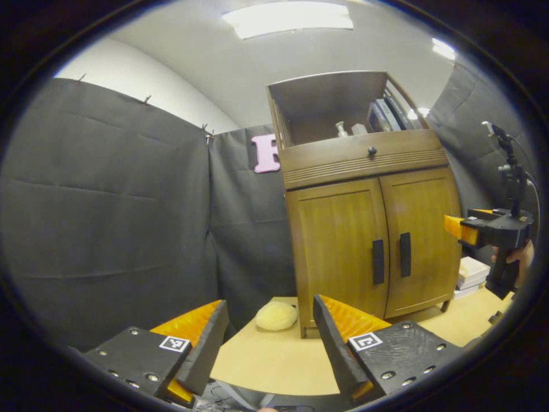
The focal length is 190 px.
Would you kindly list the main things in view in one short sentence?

There are a wooden cabinet, a pale table, a yellow rounded object, dark curtains, a pinkish letter decoration, some books, a ceiling light and black and orange grippers.

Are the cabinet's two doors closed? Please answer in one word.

Yes

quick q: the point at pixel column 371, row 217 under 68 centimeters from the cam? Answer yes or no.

yes

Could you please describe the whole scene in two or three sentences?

A wide-angle view shows a brown wooden cabinet with two closed doors and an open shelf on top, standing on a pale table with a rounded yellow object beside it. Dark fabric curtains surround the area, and a pinkish letter-shaped decoration hangs behind the cabinet. Black and orange gripper fingers reach in from the bottom, and another similar gripper is visible on the right.

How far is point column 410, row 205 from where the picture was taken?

40.4 centimeters

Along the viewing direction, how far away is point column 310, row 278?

46.6 centimeters

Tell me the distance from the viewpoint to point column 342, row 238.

45.9 centimeters

